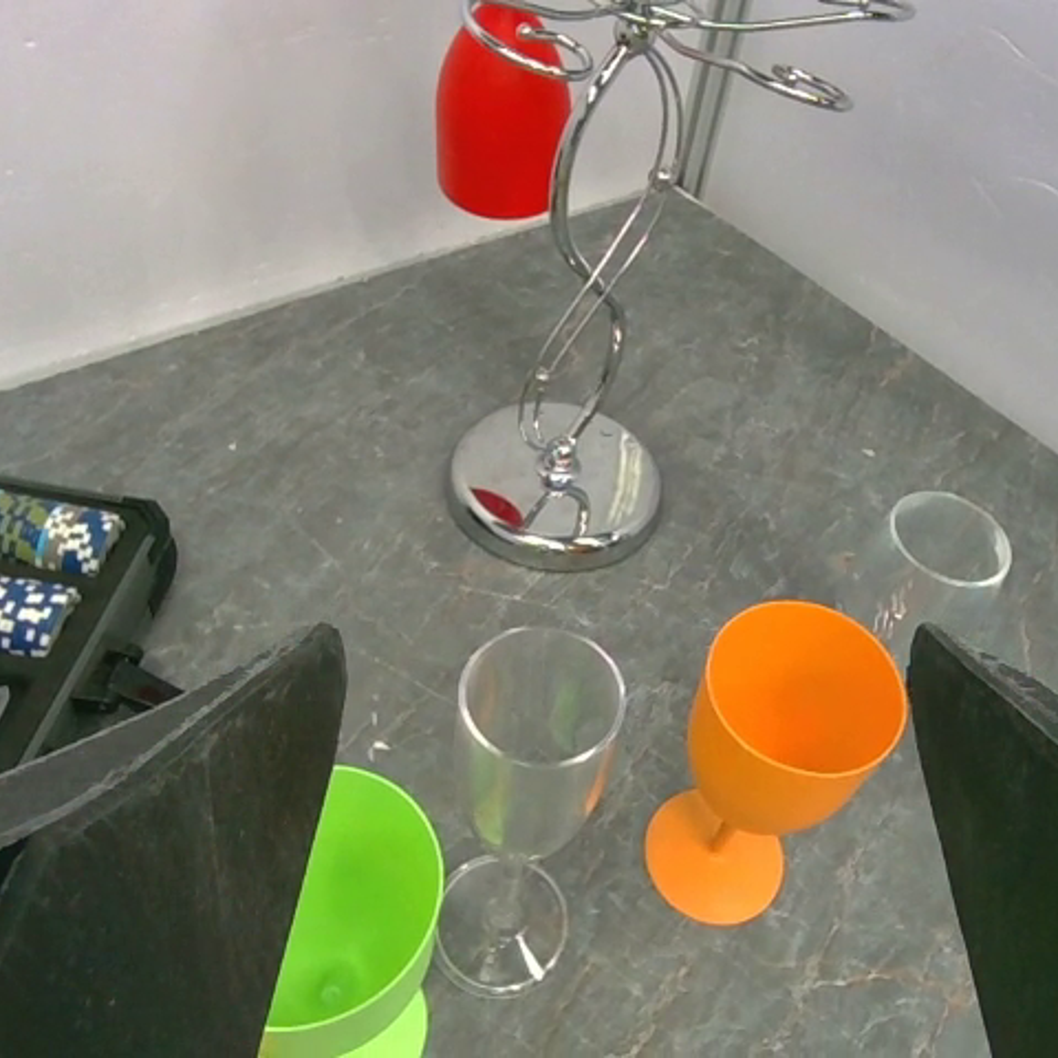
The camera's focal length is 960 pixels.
Does the orange goblet measure less than 50 millimetres from side to side? (yes/no)
No.
